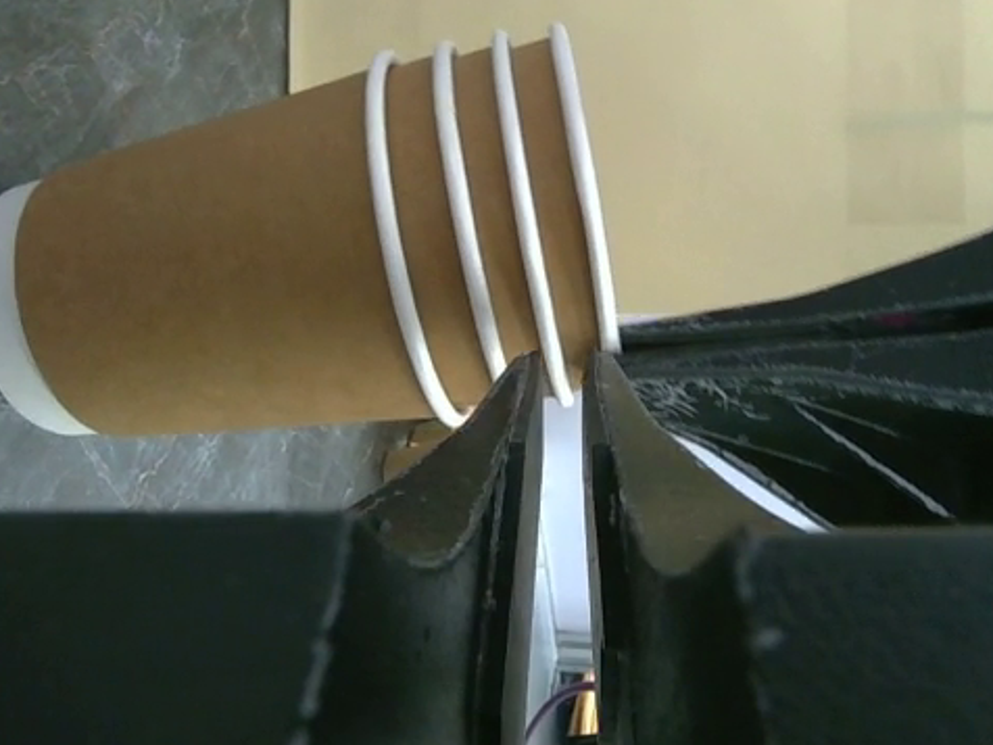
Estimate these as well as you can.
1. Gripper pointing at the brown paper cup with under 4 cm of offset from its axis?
Nope
